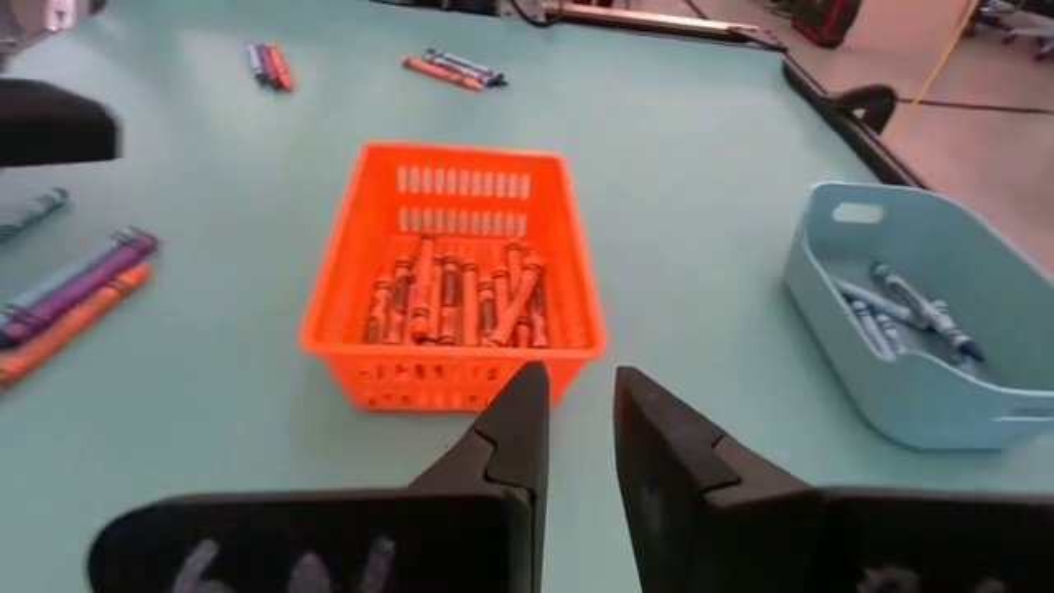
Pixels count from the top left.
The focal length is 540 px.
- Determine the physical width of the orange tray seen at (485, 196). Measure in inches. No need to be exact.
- 4 inches.
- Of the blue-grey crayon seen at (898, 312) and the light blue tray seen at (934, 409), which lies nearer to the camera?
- The light blue tray.
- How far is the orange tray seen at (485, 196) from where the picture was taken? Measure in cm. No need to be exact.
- 31 centimeters.
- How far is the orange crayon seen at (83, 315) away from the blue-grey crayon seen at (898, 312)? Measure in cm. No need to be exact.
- 44 centimeters.
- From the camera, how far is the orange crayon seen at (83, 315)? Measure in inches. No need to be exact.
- 10 inches.
